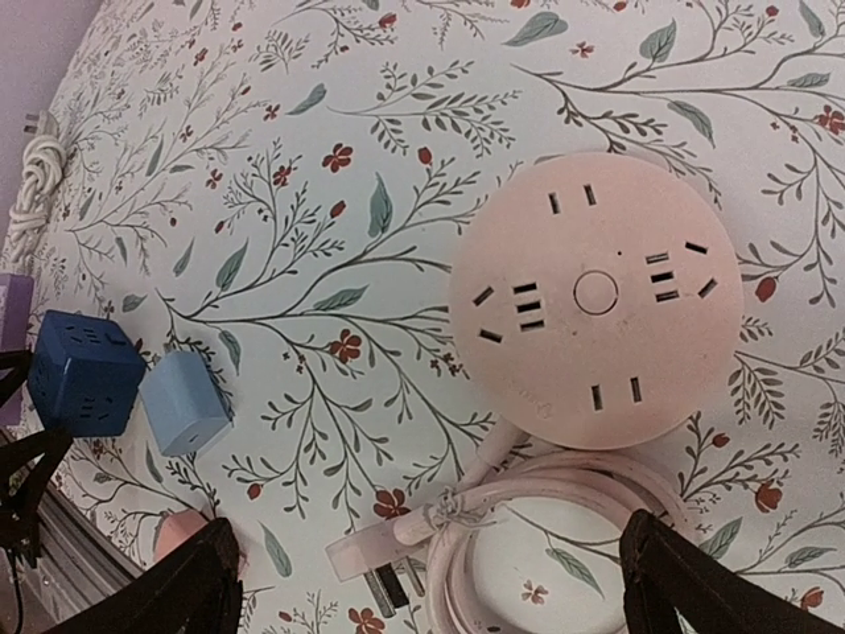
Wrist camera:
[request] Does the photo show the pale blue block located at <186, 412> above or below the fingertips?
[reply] The pale blue block located at <186, 412> appears above the fingertips in the photo.
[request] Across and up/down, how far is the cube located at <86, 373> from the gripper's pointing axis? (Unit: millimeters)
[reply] The sideways and vertical offset from the gripper's axis to the cube located at <86, 373> is 195 millimeters to the left and 31 millimeters down.
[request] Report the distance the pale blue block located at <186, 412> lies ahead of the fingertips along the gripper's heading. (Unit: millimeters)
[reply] Around 96 millimeters to go.
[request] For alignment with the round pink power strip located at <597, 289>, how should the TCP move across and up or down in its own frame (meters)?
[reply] To line the gripper up with the round pink power strip located at <597, 289> in its own frame, it should move 0.055 meters to the right and 0.037 meters up.
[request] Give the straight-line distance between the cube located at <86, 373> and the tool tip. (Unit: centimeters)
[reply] It's 22.8 centimeters.
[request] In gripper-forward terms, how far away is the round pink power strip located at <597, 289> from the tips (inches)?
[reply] The round pink power strip located at <597, 289> is 2.6 inches ahead.
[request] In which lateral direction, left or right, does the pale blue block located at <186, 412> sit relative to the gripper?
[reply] Confirmed: left.
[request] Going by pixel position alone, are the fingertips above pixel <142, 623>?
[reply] Yes.
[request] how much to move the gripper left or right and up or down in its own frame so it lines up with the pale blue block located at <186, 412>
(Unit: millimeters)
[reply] To center the pale blue block located at <186, 412> on the tool axis, the gripper moves 116 millimeters to the left and 39 millimeters down.
